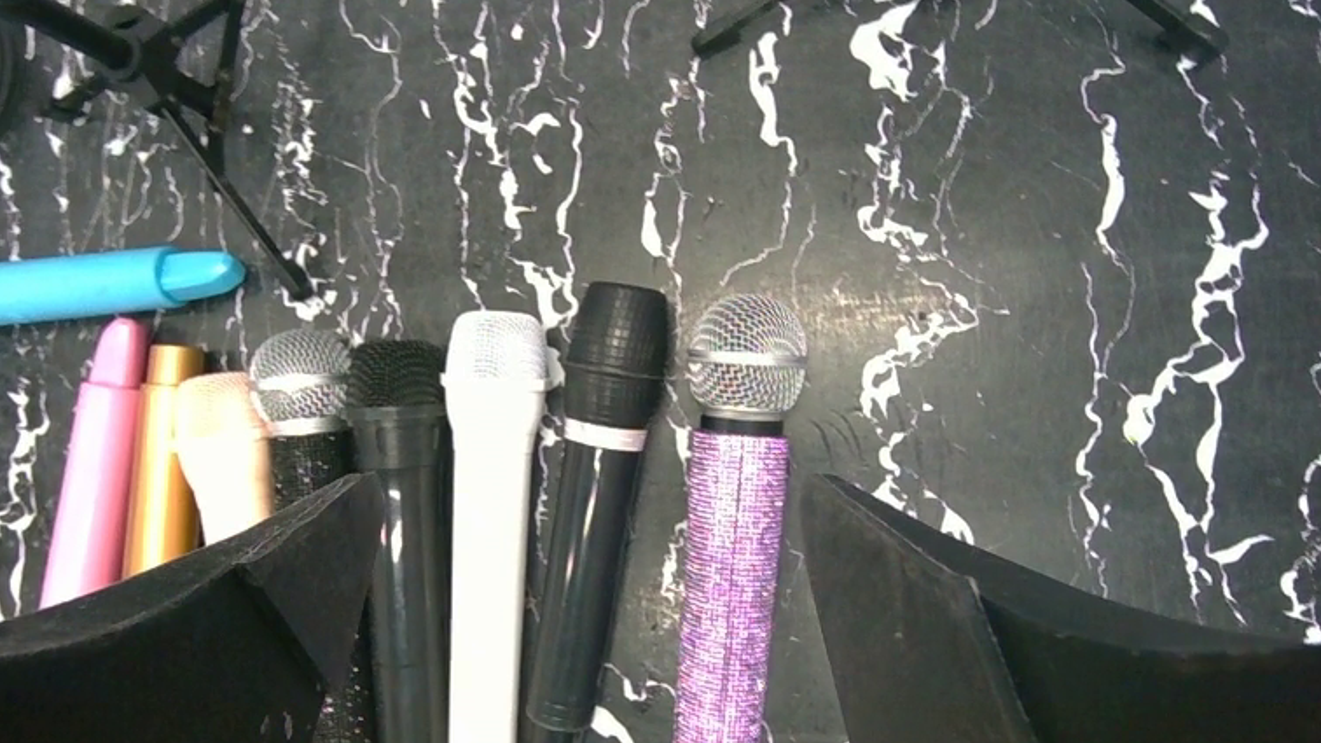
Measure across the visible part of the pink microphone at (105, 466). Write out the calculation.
Physical span ≈ 3.4 cm
Opposite edges: (66, 459), (130, 471)
Span in the image = sqrt((130 - 66)^2 + (471 - 459)^2) = 65 px
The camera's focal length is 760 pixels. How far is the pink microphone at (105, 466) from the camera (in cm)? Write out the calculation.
Distance from the camera = focal length * physical span / span in the image = 760 * 3.4 / 65 = 39.8 cm
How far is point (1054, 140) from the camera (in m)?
0.33
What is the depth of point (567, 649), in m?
0.34
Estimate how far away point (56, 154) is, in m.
0.43
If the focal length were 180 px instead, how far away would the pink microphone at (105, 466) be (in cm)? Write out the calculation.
Distance from the camera = focal length * physical span / span in the image = 180 * 3.4 / 65 = 9.4 cm
